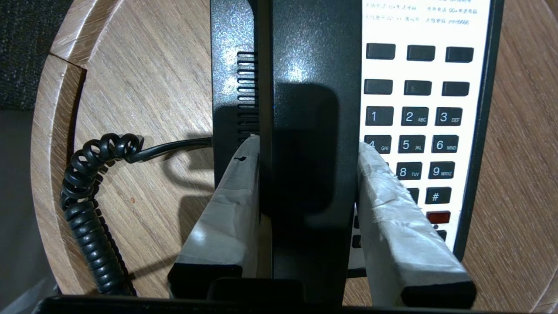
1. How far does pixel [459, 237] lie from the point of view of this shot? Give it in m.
0.159 m
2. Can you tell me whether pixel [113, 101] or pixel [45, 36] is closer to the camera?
Pixel [113, 101]
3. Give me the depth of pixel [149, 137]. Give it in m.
0.179 m
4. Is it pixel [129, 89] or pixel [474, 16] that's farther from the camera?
Pixel [129, 89]
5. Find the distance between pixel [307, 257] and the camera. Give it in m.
0.117 m
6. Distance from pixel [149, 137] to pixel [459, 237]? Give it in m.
0.195 m
